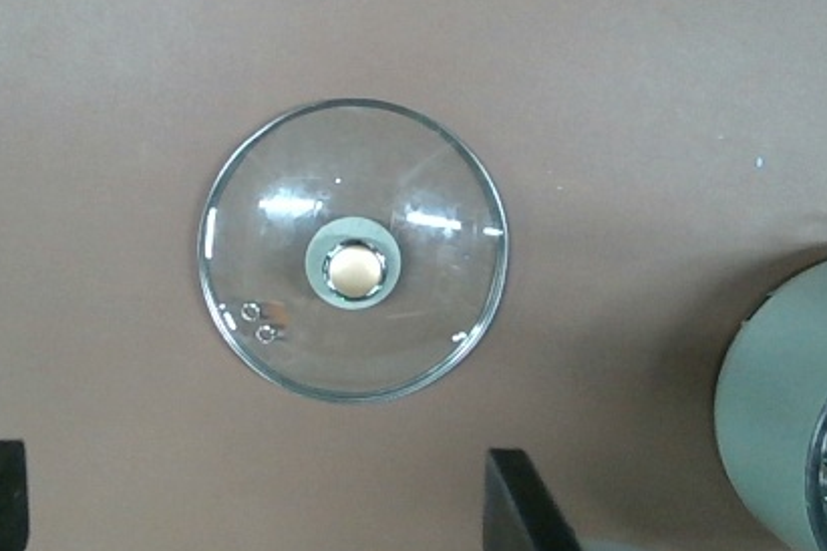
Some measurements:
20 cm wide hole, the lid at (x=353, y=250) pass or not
No
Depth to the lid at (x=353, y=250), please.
About 55.6 cm
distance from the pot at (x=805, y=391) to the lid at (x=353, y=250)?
About 31.0 cm
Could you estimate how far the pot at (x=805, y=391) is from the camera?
About 50.4 cm
